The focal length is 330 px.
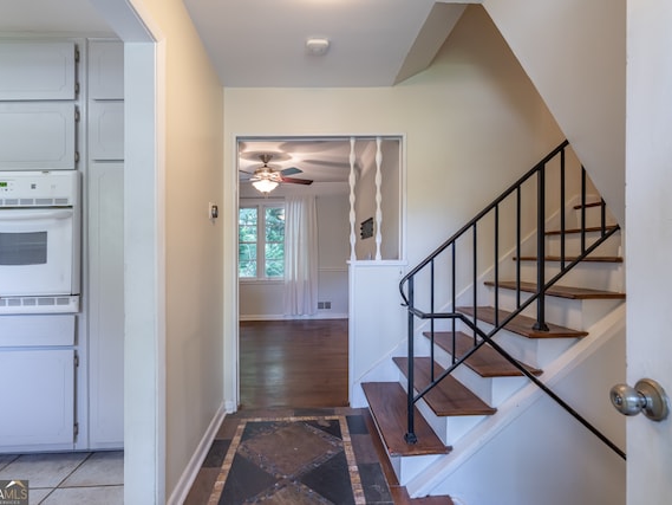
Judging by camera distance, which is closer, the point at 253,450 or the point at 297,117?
the point at 253,450

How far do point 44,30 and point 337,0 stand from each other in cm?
165

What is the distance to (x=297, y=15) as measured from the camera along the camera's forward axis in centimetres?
178

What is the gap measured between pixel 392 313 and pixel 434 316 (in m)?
0.91

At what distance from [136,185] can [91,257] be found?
840 mm

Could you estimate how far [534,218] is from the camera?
2741mm

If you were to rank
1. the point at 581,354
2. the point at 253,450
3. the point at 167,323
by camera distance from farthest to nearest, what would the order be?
the point at 253,450
the point at 581,354
the point at 167,323

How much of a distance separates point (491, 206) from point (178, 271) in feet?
5.97

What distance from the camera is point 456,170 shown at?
264cm

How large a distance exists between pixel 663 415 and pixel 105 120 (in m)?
2.51

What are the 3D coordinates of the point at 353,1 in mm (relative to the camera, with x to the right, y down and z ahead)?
(91, -1301, 1688)

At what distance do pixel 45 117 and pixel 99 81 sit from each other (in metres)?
0.37

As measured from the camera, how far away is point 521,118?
2.67 metres

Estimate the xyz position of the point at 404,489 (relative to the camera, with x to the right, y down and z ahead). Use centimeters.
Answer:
(37, 127, 175)

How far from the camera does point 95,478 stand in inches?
68.2

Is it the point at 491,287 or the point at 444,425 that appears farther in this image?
the point at 491,287

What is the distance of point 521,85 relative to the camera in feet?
8.75

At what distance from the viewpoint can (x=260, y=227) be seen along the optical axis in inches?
246

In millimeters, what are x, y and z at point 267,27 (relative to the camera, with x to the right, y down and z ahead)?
(-395, -1292, 1865)

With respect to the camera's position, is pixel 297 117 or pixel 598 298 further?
pixel 297 117

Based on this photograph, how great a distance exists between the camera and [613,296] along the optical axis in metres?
1.71

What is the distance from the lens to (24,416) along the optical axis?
1.80 m

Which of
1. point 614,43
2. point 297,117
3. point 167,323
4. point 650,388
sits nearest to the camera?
point 650,388
